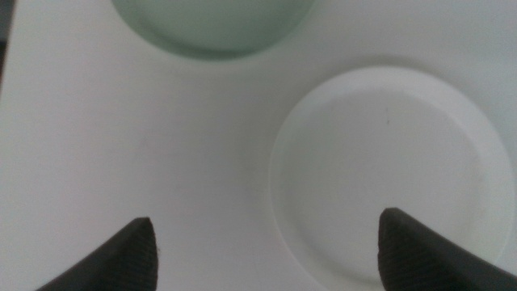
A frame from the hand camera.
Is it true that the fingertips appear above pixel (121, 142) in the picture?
no
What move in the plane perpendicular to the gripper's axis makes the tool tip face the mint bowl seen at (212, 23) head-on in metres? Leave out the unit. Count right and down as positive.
-0.044, -0.057
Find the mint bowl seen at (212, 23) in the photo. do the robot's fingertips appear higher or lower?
lower
